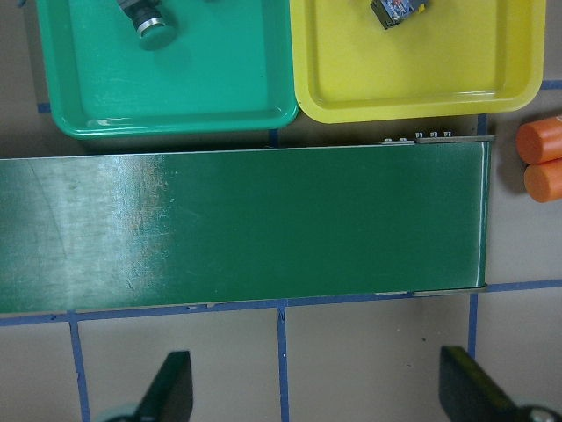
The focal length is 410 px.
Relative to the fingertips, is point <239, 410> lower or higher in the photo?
Lower.
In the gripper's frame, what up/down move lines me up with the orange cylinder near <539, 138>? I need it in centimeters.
10.4 cm up.
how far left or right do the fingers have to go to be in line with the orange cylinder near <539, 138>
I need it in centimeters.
26.2 cm right.
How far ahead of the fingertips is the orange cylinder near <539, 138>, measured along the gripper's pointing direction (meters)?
0.290 m.
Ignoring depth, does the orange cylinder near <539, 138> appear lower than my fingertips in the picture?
No.
